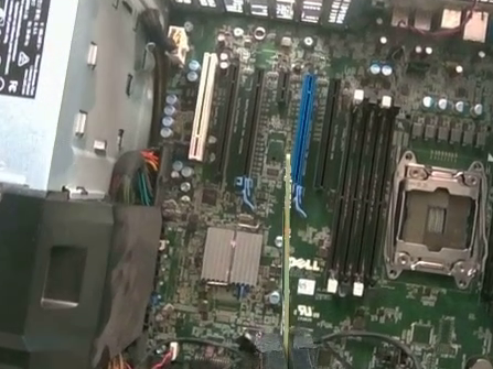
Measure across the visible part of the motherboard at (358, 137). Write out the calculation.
Physical size ~ 25.6 cm
Edges: (337, 331), (371, 18)
Apparent size = sqrt((371 - 337)**2 + (331 - 18)**2) = 315 px
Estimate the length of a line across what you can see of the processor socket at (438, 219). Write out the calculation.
Physical size ~ 8.3 cm
Edges: (431, 272), (446, 169)
Apparent size = sqrt((446 - 431)**2 + (272 - 169)**2) = 104 px
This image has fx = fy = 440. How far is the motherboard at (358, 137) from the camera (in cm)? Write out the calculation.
Distance = focal length * physical size / apparent size = 440 * 25.6 / 315 = 35.8 cm
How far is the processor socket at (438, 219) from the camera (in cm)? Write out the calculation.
Distance = focal length * physical size / apparent size = 440 * 8.3 / 104 = 35.1 cm
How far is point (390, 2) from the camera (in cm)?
33.4
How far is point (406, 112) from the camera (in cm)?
35.3
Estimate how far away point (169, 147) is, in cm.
35.4
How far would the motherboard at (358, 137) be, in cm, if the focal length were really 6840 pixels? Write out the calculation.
Distance = focal length * physical size / apparent size = 6840 * 25.6 / 315 = 555.9 cm
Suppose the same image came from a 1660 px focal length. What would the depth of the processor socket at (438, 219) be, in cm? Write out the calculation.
Distance = focal length * physical size / apparent size = 1660 * 8.3 / 104 = 132.5 cm
